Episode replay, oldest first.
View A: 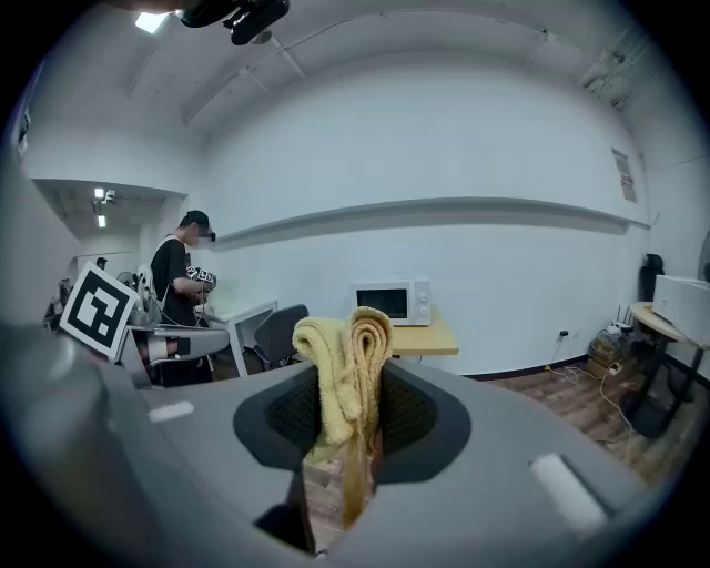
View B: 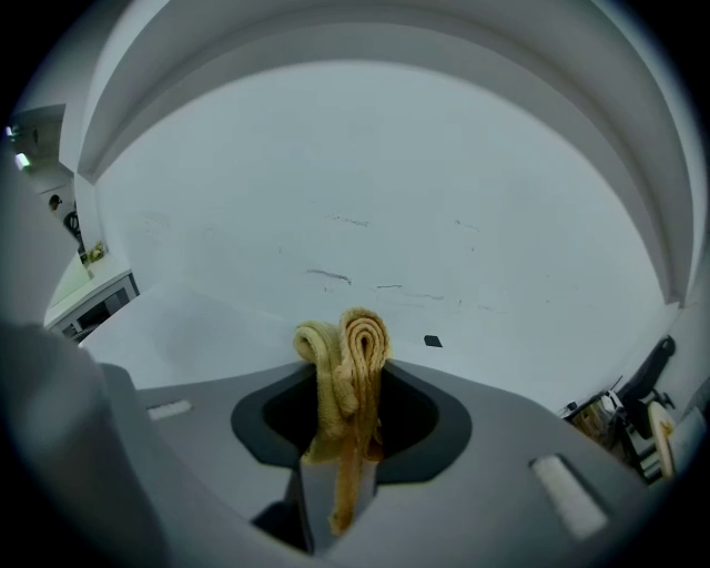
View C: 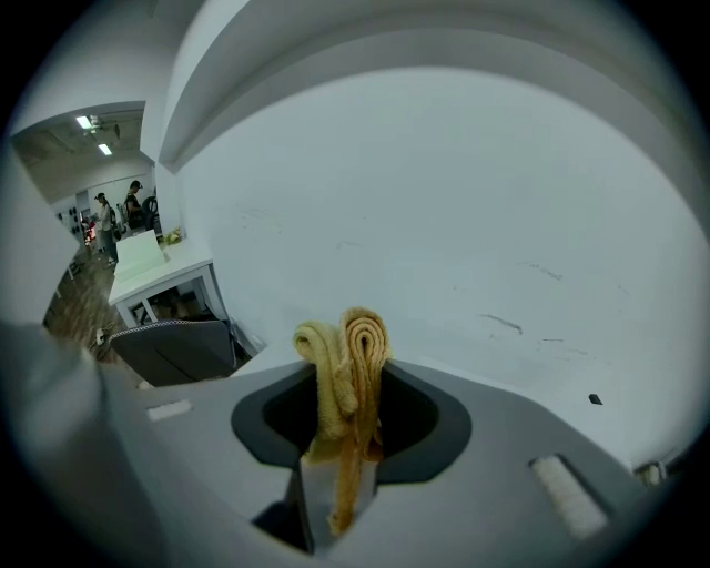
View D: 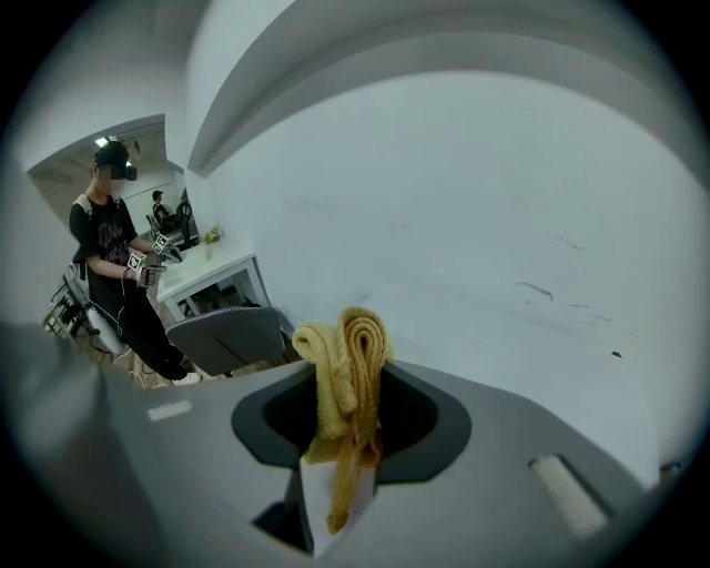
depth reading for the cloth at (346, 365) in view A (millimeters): 88
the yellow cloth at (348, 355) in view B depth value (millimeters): 85
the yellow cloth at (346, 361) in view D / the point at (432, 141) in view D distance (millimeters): 353
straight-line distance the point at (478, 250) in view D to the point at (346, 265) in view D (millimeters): 338
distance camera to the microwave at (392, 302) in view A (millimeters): 875
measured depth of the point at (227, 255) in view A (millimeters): 1886
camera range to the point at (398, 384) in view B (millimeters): 75
